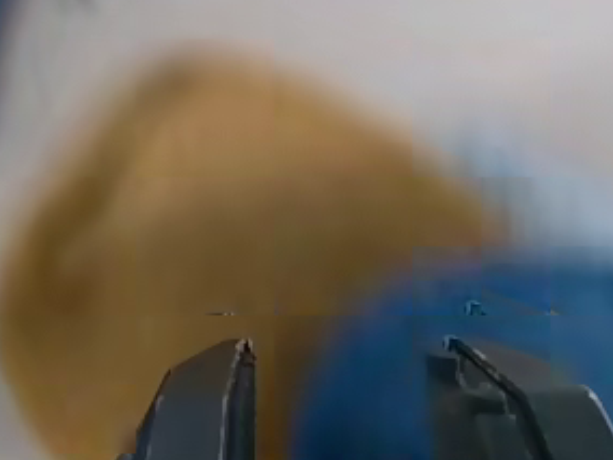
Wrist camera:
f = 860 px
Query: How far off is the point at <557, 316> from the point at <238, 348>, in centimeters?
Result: 5.2
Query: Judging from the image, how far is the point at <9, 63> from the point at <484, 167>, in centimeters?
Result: 8.9
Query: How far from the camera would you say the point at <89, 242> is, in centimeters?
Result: 13.0
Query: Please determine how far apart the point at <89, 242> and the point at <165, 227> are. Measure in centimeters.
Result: 1.2
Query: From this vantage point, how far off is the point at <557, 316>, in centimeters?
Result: 11.9
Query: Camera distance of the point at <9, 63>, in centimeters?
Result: 15.8
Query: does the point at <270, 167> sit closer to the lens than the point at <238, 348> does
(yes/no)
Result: No.
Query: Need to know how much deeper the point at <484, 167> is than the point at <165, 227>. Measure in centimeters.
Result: 2.2
